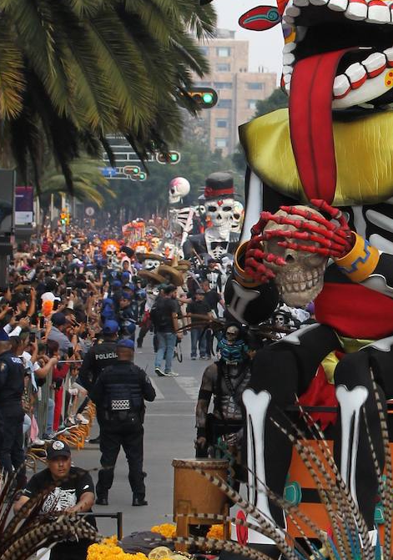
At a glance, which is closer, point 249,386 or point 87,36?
point 249,386

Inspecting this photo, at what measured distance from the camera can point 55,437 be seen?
10101 mm

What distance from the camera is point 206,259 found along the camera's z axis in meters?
42.2

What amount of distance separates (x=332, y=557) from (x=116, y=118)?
17.8 metres

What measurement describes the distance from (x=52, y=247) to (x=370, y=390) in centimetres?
4683

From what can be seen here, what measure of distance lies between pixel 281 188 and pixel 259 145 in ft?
1.04

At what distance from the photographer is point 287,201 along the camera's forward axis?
9281 mm

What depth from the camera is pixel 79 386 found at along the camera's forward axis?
20.1 metres

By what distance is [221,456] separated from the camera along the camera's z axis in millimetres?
11767

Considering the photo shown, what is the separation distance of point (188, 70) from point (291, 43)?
634 inches

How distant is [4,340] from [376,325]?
7.38 m

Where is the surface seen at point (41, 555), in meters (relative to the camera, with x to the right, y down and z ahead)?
(-0.53, 0.94, 6.02)

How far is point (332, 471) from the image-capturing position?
522 cm

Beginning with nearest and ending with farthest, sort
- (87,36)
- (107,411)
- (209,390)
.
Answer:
(209,390), (107,411), (87,36)

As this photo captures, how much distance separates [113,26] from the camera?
22.8 meters

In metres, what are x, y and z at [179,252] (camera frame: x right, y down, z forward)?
(-0.51, -0.84, 53.88)

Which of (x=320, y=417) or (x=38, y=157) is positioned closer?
(x=320, y=417)

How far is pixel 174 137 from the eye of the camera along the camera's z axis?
1006 inches

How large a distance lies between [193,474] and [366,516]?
4.35 ft

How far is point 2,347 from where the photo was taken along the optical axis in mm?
15791

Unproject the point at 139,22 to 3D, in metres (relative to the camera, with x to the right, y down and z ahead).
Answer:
(-0.75, -3.41, 23.48)

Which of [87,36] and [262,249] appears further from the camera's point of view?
[87,36]

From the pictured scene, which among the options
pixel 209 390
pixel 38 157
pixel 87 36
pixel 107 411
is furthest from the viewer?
pixel 38 157
